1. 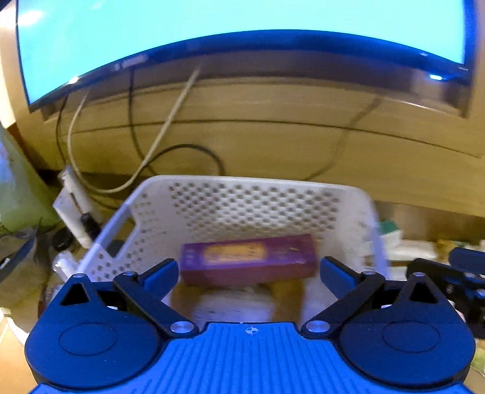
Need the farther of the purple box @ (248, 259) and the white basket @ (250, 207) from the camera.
the white basket
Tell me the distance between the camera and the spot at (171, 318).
64 millimetres
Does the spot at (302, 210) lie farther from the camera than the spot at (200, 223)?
no
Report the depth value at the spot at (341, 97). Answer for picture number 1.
262 millimetres
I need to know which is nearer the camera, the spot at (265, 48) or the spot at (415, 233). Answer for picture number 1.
the spot at (265, 48)
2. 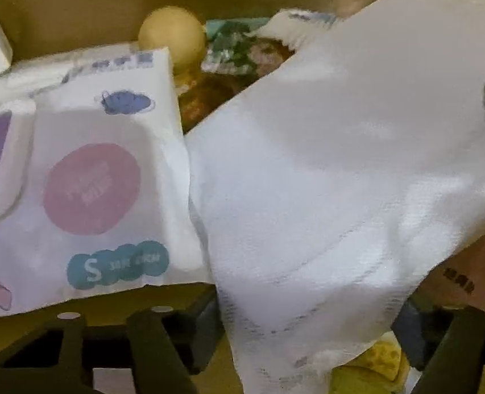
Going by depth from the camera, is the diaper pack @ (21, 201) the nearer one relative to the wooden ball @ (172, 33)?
yes
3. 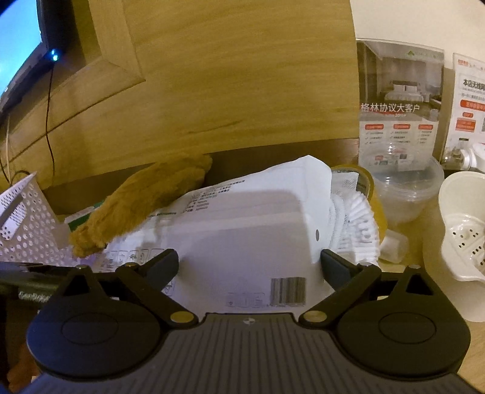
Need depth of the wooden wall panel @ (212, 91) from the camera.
235 millimetres
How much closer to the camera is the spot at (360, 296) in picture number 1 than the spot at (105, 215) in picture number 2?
92 millimetres
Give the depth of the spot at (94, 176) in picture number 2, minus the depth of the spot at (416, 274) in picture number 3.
100 millimetres
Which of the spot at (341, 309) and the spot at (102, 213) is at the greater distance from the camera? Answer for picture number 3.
the spot at (102, 213)
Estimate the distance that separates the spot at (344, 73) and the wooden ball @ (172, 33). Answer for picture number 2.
111 millimetres
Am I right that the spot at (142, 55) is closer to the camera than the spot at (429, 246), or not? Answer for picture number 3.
no
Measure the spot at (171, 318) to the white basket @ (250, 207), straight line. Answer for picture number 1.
254 millimetres
